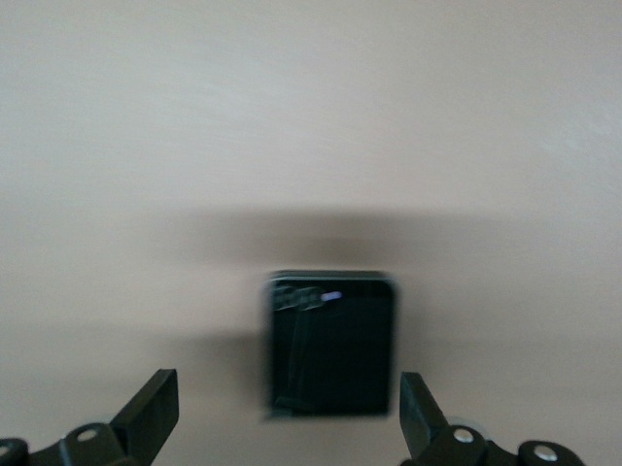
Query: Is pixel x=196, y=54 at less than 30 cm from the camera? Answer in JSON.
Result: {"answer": true}
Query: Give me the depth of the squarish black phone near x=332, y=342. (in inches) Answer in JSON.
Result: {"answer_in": 7}
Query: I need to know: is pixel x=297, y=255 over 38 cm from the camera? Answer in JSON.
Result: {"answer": false}
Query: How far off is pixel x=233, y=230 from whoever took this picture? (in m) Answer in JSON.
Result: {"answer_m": 0.21}
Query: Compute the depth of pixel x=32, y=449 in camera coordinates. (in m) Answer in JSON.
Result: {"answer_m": 0.23}
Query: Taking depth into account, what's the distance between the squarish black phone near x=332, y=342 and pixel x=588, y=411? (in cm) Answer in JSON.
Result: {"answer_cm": 18}
